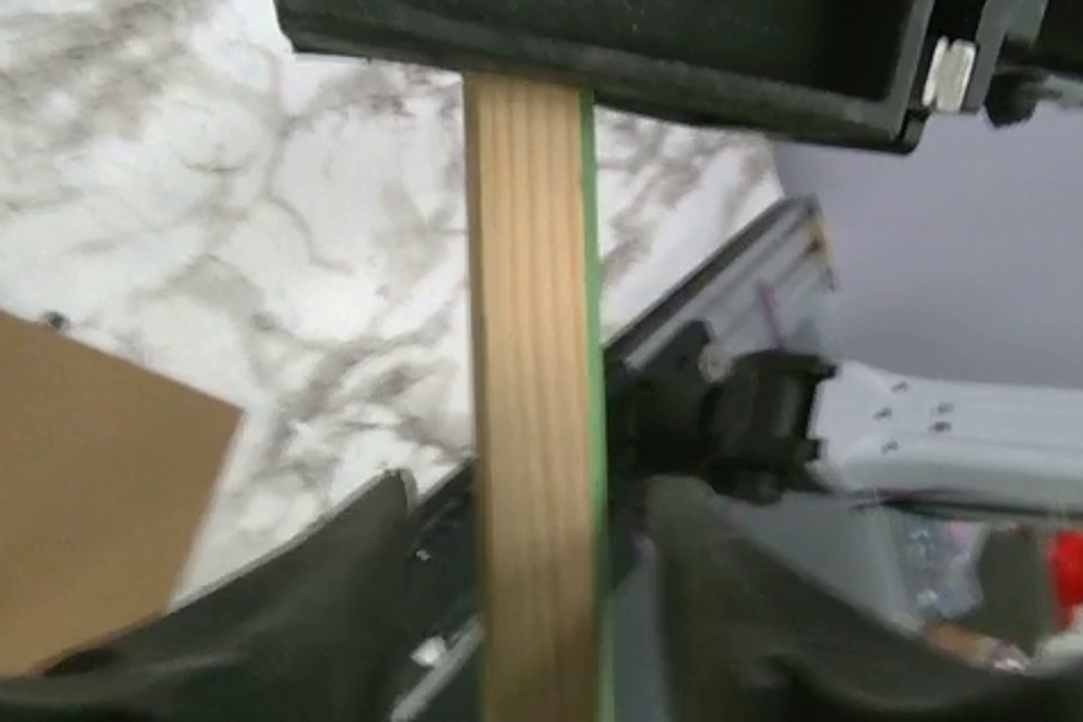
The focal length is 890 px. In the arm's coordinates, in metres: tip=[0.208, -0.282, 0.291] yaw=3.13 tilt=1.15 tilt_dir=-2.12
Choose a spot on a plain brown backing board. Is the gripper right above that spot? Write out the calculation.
Plain brown backing board: at (37, 483)
Going straight down, the gripper lands at: (8, 451)
Gap right in the picture ~ 0.010 m
Gap up in the picture ~ -0.013 m
Picture right, in the arm's axes = (cos(yaw), sin(yaw)) = (cos(3.13), sin(3.13)) = (-1.000, 0.012)
Picture up, in the arm's axes = (-sin(yaw), cos(yaw)) = (-0.012, -1.000)
Move = gap right * picture right + gap up * picture up = 0.010 * (-1.000, 0.012) + (-0.013) * (-0.012, -1.000) = (-0.010, 0.013) m
Target = tip + move = (0.208, -0.282) + (-0.010, 0.013) = (0.198, -0.269) m
Distance to move = sqrt((-0.010)**2 + 0.013**2) = 0.016 m
Lined up (within 0.02 m)? 0.016 < 0.02, so yes
